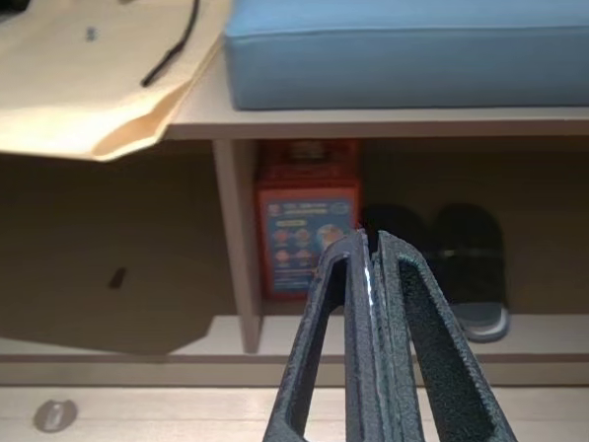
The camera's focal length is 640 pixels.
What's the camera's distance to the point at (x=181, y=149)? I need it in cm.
122.4 cm.
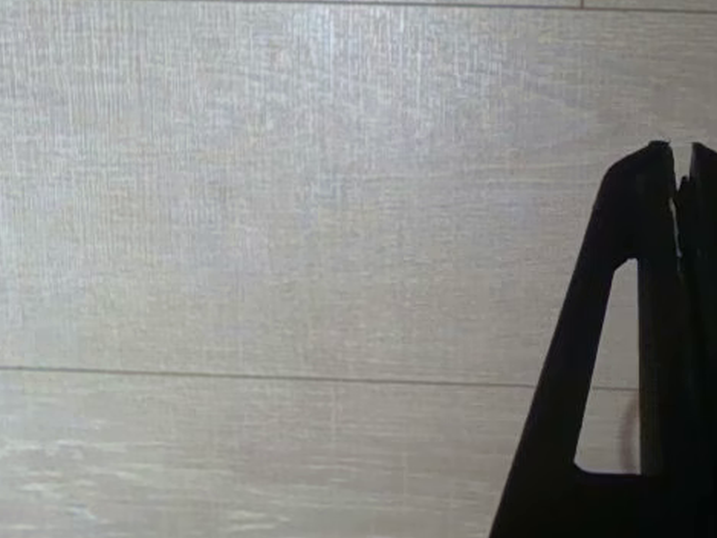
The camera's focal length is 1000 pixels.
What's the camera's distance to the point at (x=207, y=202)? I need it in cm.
53.7 cm.
